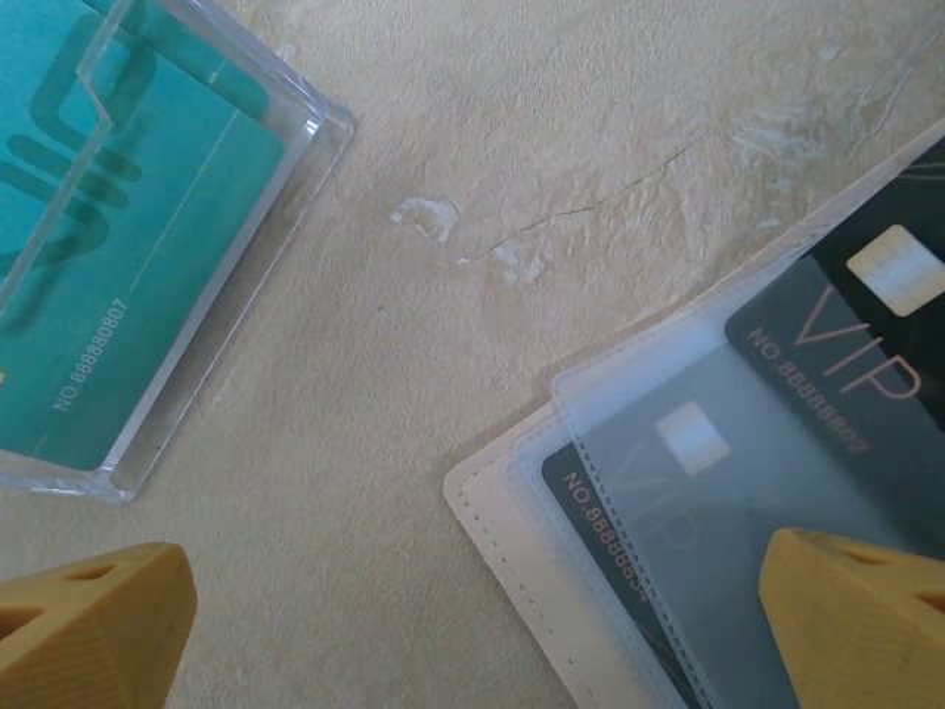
To tow the teal plastic card at pixel x=93, y=321 further from the centre of the photo, which side of it should the rope be tied to, right or left?
Answer:
Left.
To place a cup beside the black VIP credit card at pixel x=563, y=471 on the side away from the teal plastic card at pixel x=93, y=321, should it go left or right of the black VIP credit card at pixel x=563, y=471 in the image?
Answer:
Right.
